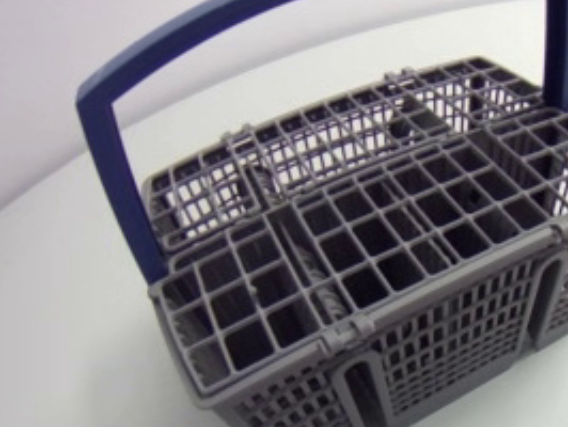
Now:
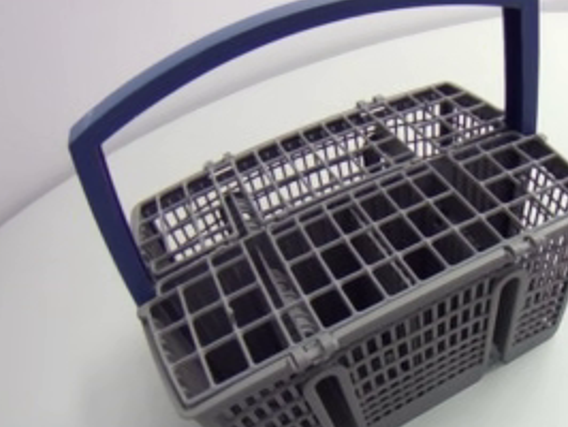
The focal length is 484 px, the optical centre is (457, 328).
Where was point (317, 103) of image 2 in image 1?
[334, 81]
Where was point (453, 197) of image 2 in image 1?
[493, 172]
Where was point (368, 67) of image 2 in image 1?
[386, 46]
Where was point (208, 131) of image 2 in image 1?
[220, 108]
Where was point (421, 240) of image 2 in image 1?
[462, 216]
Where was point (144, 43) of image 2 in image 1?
[155, 19]
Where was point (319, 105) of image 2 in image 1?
[336, 83]
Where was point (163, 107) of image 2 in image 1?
[174, 85]
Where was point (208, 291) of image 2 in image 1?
[226, 269]
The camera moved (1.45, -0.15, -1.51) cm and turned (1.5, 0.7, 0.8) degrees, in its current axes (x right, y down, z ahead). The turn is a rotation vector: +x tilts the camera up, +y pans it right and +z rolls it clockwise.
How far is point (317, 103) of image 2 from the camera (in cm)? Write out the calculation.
In image 1: (334, 81)
Lens distortion: too large to triangulate
Depth by eye ≈ 49.2 cm
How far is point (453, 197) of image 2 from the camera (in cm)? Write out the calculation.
In image 1: (493, 172)
Lens distortion: too large to triangulate
Depth by eye ≈ 22.5 cm
